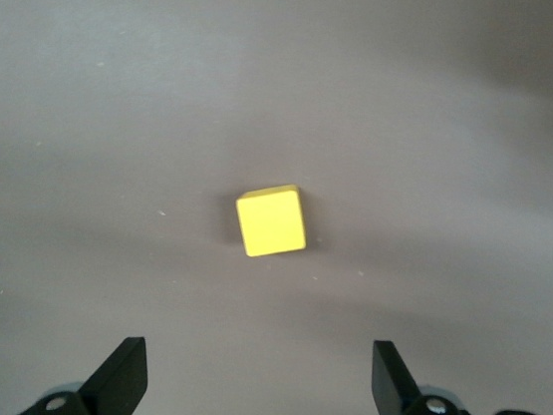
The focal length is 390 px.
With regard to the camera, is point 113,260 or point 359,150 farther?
point 113,260

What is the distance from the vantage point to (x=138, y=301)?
0.39 m

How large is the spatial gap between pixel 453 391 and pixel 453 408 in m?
0.34

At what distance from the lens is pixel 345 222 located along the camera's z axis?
1.182 feet

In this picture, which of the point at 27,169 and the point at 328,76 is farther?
the point at 27,169

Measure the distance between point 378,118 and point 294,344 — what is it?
0.23 m

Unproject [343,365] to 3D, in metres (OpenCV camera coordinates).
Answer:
(0.068, 0.160, 0.386)

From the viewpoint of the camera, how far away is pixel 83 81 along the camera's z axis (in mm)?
351

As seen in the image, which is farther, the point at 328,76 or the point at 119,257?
the point at 119,257

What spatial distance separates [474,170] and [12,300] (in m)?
0.47

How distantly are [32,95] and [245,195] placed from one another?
216 mm

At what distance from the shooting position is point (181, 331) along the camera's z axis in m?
0.39

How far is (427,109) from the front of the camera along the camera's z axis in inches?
13.30

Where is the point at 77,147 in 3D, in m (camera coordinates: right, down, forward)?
(-0.185, -0.056, 0.362)

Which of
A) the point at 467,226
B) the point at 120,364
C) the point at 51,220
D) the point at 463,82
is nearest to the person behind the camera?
the point at 120,364

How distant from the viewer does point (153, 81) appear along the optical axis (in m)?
0.35

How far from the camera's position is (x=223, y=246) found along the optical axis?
37.1 cm

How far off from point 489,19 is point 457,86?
0.06 m

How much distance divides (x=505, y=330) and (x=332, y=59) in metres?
0.31

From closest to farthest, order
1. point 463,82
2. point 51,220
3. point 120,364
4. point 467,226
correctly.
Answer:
point 120,364, point 463,82, point 467,226, point 51,220

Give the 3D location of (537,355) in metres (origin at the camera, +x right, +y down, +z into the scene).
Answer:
(0.260, 0.148, 0.372)

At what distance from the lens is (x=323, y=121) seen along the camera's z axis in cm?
34.5

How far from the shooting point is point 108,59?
34.7 cm
